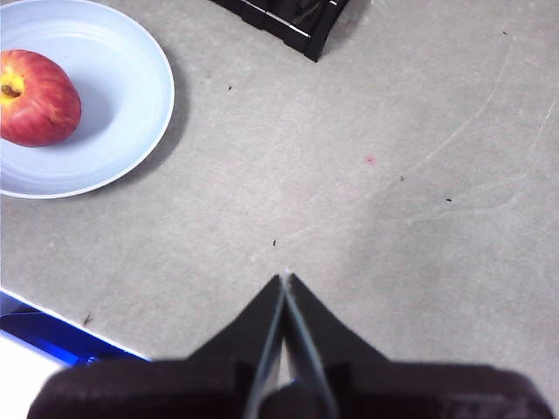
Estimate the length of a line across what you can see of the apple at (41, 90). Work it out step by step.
Physical size ≈ 6.9 cm
Edge pixels: (41, 54), (41, 146)
Size in the image = 146 − 54 = 92 px
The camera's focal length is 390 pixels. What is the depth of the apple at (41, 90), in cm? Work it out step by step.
Distance from the camera = focal length × physical size / size in the image = 390 × 6.9 / 92 = 29.2 cm
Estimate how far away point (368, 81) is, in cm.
43.5
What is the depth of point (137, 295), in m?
0.328
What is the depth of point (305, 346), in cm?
8.9
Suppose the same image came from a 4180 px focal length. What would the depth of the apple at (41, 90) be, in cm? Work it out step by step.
Distance from the camera = focal length × physical size / size in the image = 4180 × 6.9 / 92 = 313.5 cm
